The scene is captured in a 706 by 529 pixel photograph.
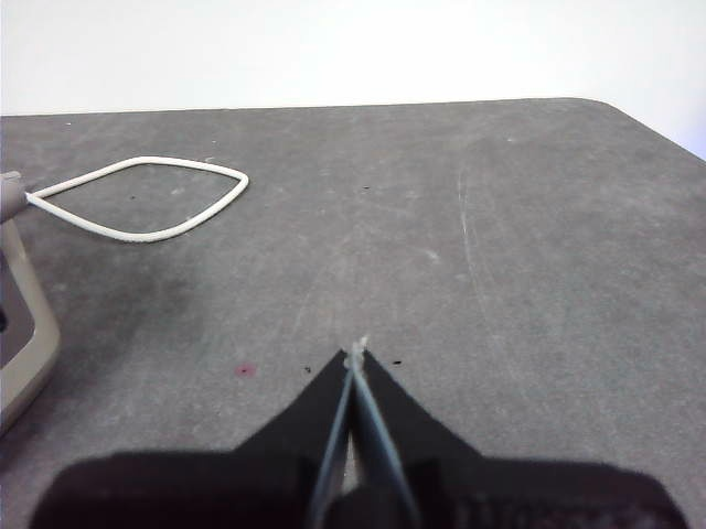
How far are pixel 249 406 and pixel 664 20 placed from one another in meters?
0.768

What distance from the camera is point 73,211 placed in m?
0.456

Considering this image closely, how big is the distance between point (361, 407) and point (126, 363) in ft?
0.765

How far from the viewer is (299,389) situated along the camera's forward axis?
0.276m

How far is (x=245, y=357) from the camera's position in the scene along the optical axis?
11.70 inches

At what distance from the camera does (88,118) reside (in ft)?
2.235

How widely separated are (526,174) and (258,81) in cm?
40.2

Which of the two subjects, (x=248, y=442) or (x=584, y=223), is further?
(x=584, y=223)

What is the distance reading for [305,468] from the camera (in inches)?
2.45

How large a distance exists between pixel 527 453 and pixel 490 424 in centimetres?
2.2

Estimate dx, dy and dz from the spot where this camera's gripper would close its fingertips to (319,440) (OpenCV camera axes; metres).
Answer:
(-0.007, 0.004, -0.050)

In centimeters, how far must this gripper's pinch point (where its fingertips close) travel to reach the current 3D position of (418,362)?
16.7

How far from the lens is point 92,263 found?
38.2 cm

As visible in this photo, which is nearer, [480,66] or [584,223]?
[584,223]

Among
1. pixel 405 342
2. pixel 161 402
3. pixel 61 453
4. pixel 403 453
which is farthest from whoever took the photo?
pixel 405 342

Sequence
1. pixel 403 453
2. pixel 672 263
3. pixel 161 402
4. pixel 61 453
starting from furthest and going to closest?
pixel 672 263
pixel 161 402
pixel 61 453
pixel 403 453

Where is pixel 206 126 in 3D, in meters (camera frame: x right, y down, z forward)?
(-0.204, -0.181, 0.658)

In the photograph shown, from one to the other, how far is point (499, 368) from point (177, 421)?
0.179 meters

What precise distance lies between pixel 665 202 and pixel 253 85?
21.10 inches

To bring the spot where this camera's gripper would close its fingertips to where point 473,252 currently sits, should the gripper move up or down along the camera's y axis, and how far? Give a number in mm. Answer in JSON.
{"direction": "up", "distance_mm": 34}

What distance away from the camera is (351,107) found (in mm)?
726

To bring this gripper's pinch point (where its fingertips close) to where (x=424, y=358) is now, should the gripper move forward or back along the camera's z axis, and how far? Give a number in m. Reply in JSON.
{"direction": "forward", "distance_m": 0.163}

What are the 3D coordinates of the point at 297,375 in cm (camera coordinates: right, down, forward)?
(-3.7, 6.5, 28.5)

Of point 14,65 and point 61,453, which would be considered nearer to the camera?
point 61,453

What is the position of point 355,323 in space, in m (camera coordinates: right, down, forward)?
(-0.004, 0.040, 0.323)

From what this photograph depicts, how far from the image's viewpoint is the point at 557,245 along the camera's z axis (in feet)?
1.324

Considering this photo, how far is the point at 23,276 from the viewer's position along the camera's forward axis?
0.798ft
